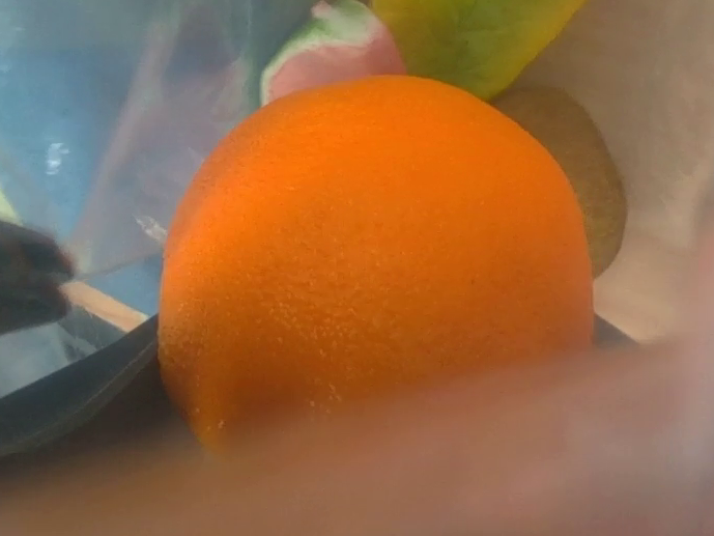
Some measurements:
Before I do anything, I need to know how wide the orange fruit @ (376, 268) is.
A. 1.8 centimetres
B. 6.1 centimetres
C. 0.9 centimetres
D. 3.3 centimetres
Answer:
B
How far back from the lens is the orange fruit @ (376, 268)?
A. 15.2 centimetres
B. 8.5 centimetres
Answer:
B
